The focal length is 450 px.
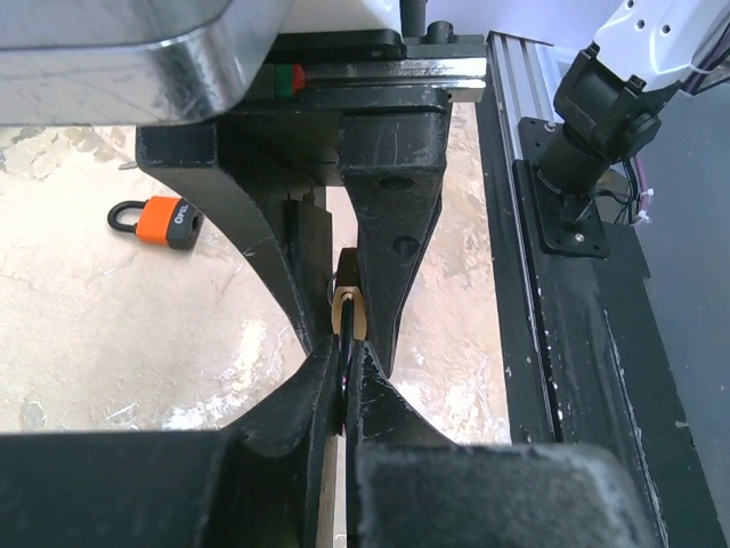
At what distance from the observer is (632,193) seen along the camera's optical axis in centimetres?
48.7

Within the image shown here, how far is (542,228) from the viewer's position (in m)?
0.440

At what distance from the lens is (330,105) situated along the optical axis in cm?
9.2

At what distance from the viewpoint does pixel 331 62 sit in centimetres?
9.4

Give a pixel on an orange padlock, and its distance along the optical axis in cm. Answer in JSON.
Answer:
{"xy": [160, 222], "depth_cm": 35.3}

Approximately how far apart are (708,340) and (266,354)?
0.395 m

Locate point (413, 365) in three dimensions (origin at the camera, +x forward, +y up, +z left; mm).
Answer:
(350, -69, -32)

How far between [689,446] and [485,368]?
0.554 feet

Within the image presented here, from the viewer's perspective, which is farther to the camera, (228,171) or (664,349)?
(664,349)

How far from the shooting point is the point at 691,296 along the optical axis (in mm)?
430

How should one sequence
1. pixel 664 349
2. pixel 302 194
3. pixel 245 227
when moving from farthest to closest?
pixel 664 349, pixel 302 194, pixel 245 227

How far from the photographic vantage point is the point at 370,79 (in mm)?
93

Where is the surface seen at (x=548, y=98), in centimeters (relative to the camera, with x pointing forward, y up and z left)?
(57.6, 23.3, -23.0)

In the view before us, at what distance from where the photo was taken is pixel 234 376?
0.320 metres

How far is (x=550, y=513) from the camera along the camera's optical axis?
3.1cm

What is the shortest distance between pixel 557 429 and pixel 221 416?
251 millimetres

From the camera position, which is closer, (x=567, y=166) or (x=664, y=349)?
(x=664, y=349)

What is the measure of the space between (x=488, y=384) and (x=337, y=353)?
254mm
